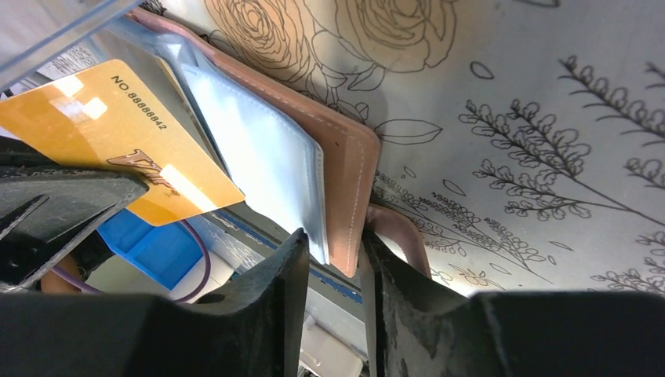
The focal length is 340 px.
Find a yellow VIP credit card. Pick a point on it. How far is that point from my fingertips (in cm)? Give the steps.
Where the fingertips would meet: pixel (333, 234), depth ≈ 14.9 cm
Yellow VIP credit card: pixel (91, 119), depth ≈ 12.2 cm
Ahead = object depth − fingertip depth = 12.2 − 14.9 = -2.7 cm
Right of the fingertips ≈ -8.8 cm
Down from the fingertips ≈ -4.5 cm
Straight-line distance = √(ahead² + right² + down²) = √((-2.7)² + (-8.8)² + (-4.5)²) = 10.2 cm
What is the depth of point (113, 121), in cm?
12.4
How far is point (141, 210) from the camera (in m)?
0.168
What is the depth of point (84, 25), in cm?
10.8
